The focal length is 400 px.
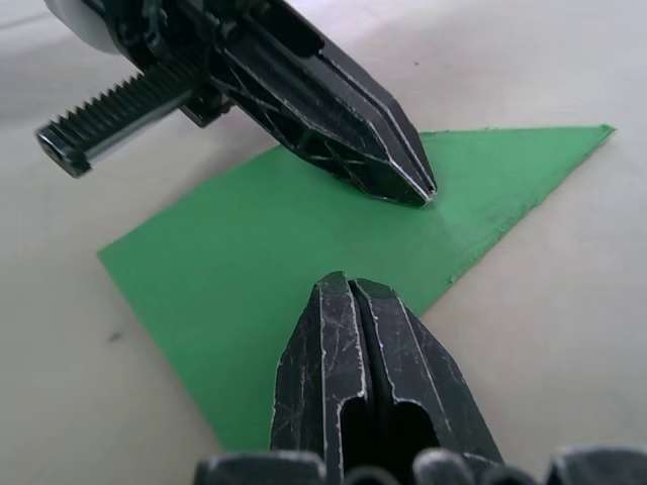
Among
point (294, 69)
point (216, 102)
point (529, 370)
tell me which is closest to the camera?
point (529, 370)

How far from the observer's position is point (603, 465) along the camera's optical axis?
0.041m

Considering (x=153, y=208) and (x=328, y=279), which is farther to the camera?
(x=153, y=208)

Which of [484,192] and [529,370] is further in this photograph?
[484,192]

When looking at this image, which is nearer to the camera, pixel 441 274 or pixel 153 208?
pixel 441 274

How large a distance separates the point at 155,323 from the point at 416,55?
0.135 m

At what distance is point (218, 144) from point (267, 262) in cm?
5.4

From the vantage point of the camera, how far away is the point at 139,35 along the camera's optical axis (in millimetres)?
118

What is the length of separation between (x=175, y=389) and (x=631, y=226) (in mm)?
124

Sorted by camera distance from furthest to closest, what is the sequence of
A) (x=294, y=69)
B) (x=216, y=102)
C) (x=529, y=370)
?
(x=216, y=102), (x=294, y=69), (x=529, y=370)

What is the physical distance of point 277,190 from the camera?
0.421ft

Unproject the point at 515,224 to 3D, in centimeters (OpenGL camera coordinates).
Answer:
(5.3, 0.4, -11.0)

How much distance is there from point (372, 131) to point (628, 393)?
0.084m

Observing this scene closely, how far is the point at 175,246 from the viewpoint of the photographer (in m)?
0.120

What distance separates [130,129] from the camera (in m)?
0.112

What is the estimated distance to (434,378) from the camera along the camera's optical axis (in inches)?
2.45

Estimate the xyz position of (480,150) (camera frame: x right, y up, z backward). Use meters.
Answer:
(0.050, 0.029, -0.125)

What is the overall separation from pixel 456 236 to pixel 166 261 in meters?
0.084

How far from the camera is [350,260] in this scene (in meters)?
0.110

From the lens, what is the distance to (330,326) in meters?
0.069

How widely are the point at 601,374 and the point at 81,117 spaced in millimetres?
144

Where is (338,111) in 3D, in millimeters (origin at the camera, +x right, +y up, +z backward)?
(4, 35, -109)

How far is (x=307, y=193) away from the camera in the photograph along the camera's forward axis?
12.6cm
